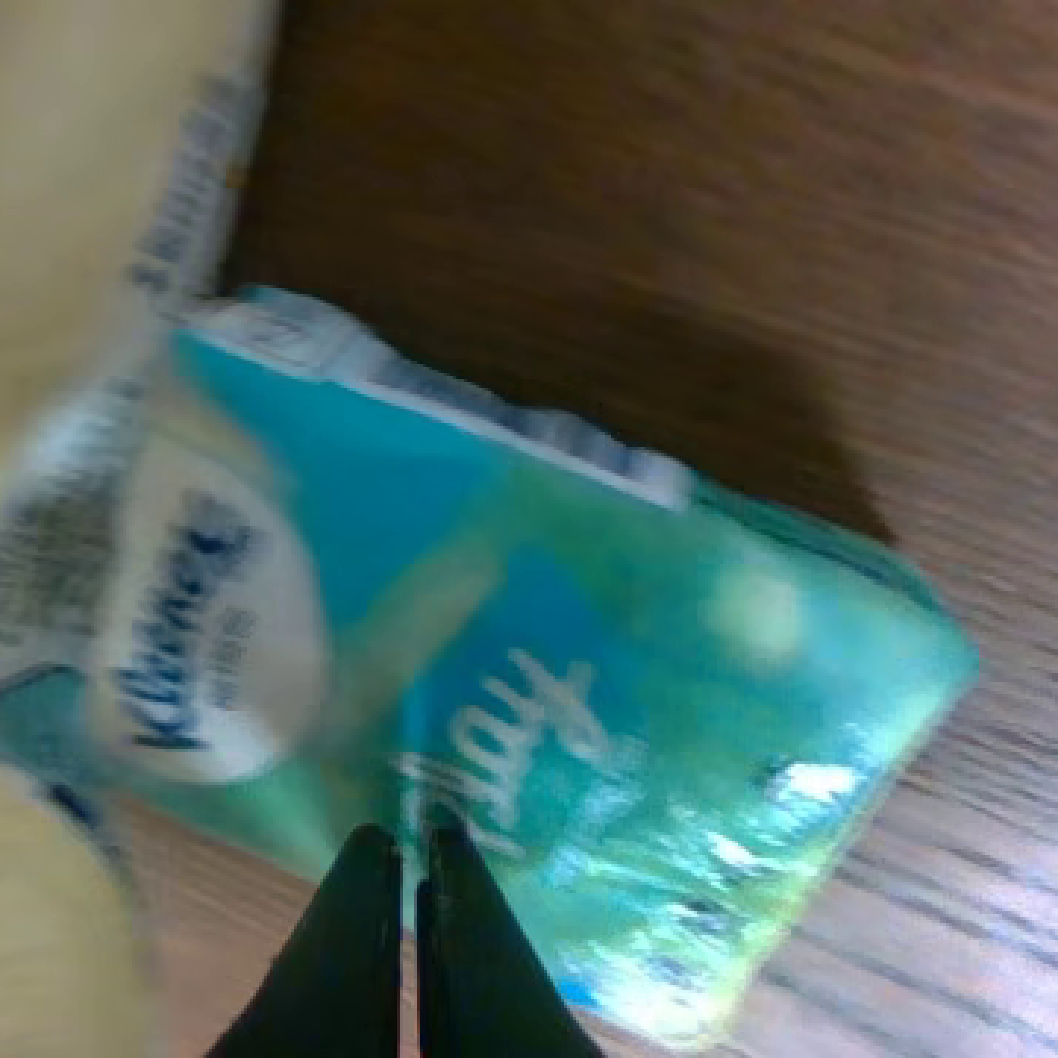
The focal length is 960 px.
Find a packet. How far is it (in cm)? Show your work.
Location: (451, 612)
Opposite edges: (25, 472), (850, 831)
Size in pixels = sqrt((850 - 25)^2 + (831 - 472)^2) = 900 px
Real size ≈ 8.5 cm
Distance = focal length * real size / size in pixels = 960 * 8.5 / 900 = 9.1 cm
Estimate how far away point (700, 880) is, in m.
0.09
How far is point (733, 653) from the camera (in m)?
0.08
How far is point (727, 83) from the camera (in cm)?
8.8
